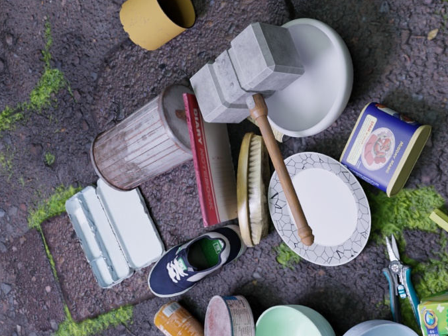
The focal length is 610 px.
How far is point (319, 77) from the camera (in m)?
0.902
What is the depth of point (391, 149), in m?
0.871
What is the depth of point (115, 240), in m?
1.200
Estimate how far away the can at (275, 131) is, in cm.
100.2
